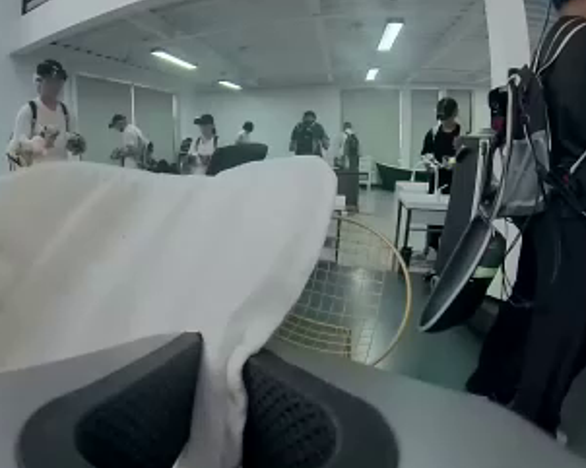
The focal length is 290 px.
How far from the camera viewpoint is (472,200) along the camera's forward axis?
5.328 feet

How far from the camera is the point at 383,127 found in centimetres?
609.3

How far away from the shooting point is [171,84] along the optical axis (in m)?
5.228

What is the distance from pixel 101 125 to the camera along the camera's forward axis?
438.9cm

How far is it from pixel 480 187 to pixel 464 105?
5.562 meters

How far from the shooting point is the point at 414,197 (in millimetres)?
2661

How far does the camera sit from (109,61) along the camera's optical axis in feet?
13.437

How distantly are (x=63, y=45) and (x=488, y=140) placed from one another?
17.580 feet

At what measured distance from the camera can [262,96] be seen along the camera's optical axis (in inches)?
225.27

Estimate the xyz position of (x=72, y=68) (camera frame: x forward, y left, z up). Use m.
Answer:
(3.409, 3.472, 2.668)

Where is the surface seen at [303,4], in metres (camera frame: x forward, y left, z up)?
(2.885, -0.258, 2.632)

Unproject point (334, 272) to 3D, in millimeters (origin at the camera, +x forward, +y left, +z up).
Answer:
(2336, -324, -299)

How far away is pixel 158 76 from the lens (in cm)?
503.1

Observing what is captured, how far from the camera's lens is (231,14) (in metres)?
3.029
